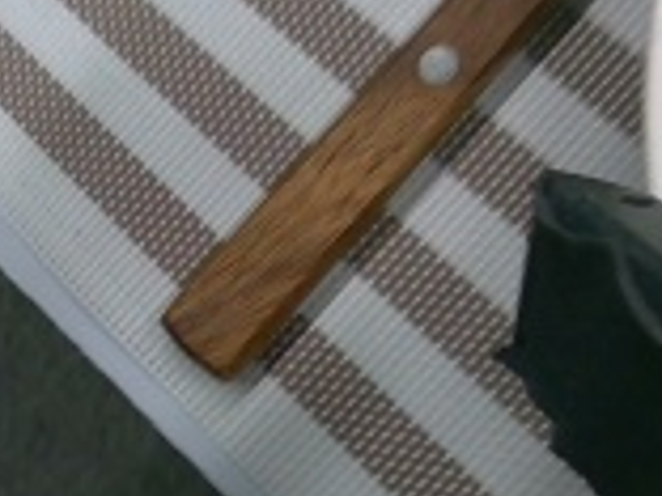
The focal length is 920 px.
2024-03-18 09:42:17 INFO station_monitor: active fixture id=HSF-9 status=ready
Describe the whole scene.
A brown wooden handle with a round silver rivet lies diagonally on a woven mat with white and brown stripes. A dark, ragged-edged object is at the right, with part of something white above it. A dark surface shows at the lower left, beyond the mat's pale border.
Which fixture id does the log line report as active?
HSF-9
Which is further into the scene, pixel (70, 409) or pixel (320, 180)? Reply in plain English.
Pixel (70, 409) lies farther out.
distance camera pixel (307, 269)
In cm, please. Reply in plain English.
It's 15.3 centimetres away.
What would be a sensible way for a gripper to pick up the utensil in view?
Close the gripper across the narrow width of its handle and lift it gently.
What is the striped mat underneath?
A wooden handle
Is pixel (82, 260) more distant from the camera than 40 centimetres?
nope
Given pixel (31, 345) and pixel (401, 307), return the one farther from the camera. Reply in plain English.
Looks like pixel (31, 345).
